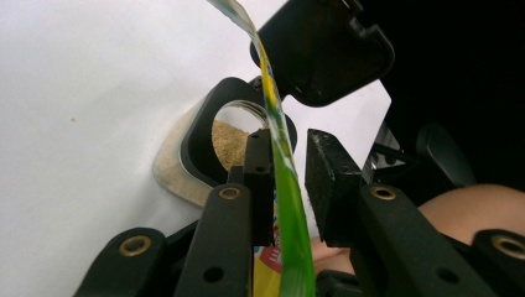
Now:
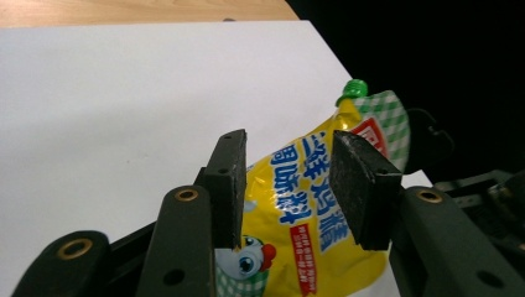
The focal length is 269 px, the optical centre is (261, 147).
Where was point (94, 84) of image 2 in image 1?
out of view
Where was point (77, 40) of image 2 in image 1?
out of view
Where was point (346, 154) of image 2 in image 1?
on the gripper
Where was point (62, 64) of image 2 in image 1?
out of view
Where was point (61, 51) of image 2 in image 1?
out of view
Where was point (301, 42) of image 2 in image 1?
out of view
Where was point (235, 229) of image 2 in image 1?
on the gripper
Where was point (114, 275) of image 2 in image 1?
on the gripper
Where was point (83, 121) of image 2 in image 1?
out of view
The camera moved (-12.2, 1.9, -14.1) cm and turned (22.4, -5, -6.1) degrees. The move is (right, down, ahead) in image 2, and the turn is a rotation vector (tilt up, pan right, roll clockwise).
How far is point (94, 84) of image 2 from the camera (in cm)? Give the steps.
Same point in image 1: out of view, so can't triangulate
Depth ≈ 26.7 cm
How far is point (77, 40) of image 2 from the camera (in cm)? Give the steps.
Same point in image 1: out of view, so can't triangulate
Depth ≈ 27.9 cm
